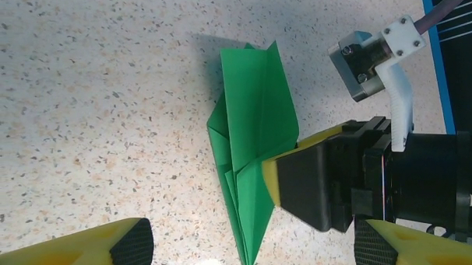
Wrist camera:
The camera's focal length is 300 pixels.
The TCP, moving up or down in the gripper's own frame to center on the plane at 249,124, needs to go 2 in down.
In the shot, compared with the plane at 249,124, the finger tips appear lower.
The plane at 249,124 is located 7 in from the end effector's fingertips.
